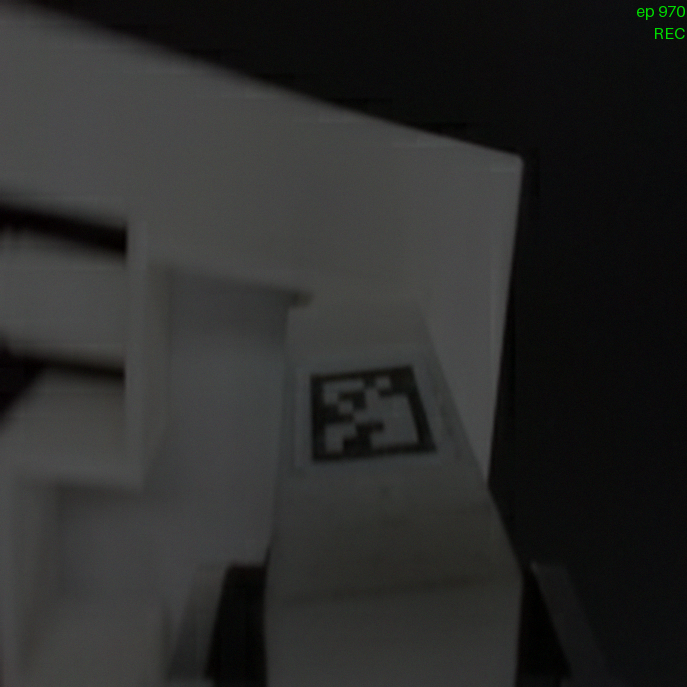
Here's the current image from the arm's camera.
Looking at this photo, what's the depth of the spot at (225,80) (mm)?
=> 112 mm
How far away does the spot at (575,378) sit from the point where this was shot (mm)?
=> 160 mm
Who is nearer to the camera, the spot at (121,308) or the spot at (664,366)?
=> the spot at (121,308)
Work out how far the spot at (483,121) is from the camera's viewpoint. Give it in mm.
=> 146 mm
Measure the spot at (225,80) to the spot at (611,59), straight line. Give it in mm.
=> 115 mm
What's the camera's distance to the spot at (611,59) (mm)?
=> 148 mm
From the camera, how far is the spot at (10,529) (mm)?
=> 122 mm
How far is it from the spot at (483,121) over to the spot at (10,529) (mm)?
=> 143 mm
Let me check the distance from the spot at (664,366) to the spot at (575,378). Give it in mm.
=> 31 mm
